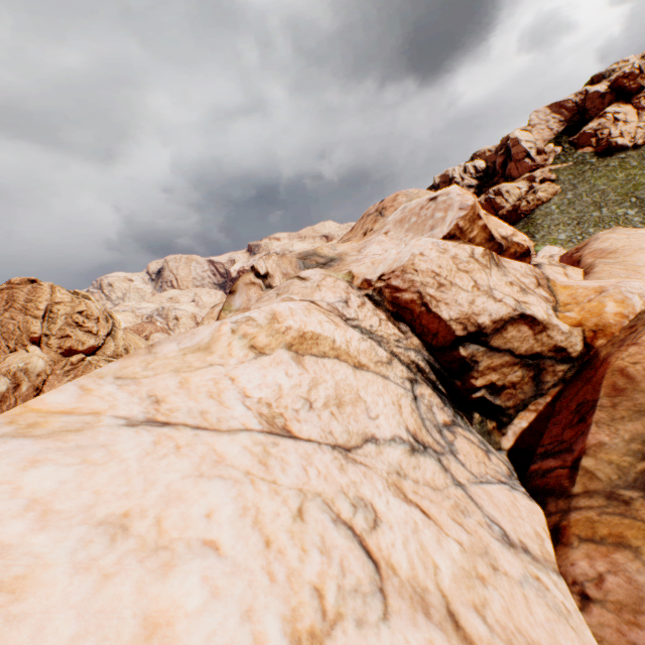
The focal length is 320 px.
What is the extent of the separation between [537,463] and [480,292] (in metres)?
6.30

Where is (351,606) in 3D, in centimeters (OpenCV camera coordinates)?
(36, 359, 409)

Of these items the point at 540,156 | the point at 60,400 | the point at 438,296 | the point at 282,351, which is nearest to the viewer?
the point at 60,400

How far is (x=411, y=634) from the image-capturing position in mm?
4191

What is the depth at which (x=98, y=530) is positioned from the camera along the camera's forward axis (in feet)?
11.2

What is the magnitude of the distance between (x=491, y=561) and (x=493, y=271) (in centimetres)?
1110

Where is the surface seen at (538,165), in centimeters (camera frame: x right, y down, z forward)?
(4508, -3268, 6725)

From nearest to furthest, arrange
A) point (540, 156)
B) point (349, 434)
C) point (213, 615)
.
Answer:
point (213, 615)
point (349, 434)
point (540, 156)

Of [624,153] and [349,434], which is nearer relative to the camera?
[349,434]

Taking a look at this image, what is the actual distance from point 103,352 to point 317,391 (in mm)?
62680

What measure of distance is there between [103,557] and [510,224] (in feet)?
235

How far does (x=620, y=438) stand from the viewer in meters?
8.66

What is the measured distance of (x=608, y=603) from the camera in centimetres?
597

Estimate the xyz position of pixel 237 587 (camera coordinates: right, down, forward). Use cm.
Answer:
(-93, 290, 354)

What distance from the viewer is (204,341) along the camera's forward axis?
8383 mm

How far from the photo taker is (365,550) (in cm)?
504

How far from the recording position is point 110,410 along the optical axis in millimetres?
5391

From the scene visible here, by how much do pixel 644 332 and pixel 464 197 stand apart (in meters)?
9.66

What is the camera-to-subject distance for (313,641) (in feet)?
11.4

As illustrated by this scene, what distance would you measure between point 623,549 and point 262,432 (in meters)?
7.67

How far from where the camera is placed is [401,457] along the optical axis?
8.29 meters

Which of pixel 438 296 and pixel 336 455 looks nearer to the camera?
pixel 336 455

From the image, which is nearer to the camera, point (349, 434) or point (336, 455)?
point (336, 455)
